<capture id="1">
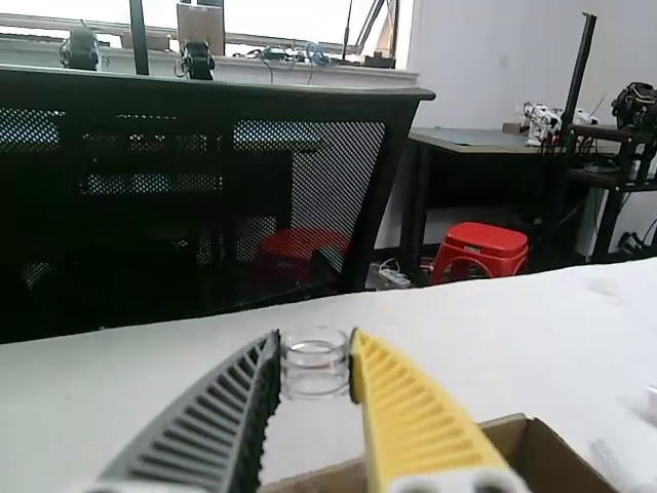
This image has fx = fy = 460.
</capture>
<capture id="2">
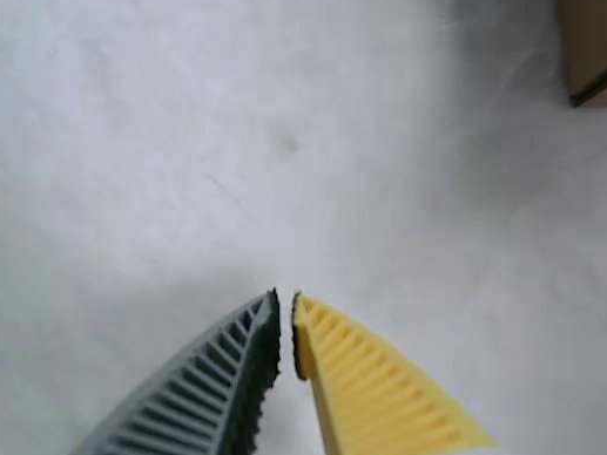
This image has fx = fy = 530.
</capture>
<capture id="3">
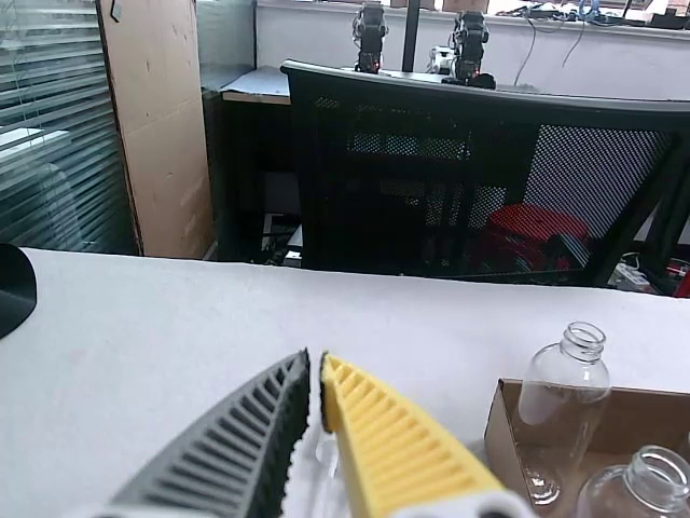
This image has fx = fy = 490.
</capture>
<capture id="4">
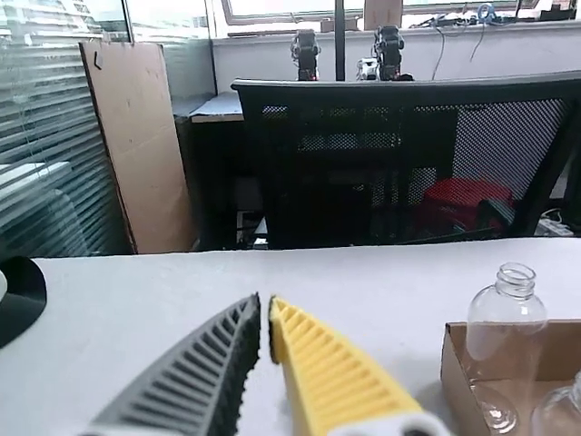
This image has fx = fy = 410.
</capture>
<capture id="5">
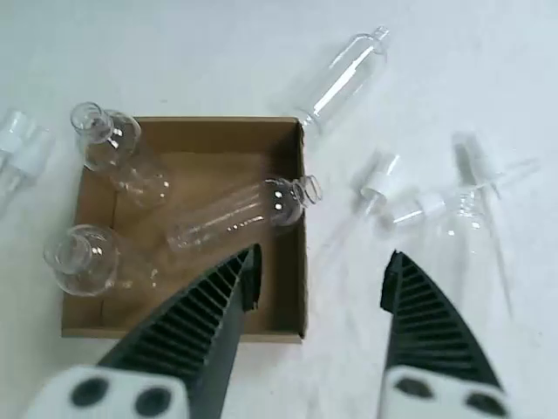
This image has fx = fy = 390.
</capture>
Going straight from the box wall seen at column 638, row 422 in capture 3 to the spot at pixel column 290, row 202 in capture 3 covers 1.82 meters.
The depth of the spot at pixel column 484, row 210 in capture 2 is 0.15 meters.
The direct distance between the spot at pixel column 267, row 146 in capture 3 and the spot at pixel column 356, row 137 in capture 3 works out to 1.31 meters.
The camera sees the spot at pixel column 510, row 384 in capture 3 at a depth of 0.32 meters.
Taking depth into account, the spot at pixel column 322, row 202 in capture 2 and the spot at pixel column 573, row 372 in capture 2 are 0.08 meters apart.
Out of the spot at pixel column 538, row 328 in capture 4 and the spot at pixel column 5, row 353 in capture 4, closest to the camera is the spot at pixel column 538, row 328 in capture 4.
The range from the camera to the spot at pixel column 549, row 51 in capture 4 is 1.82 meters.
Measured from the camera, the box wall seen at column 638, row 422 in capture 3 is 0.35 meters away.
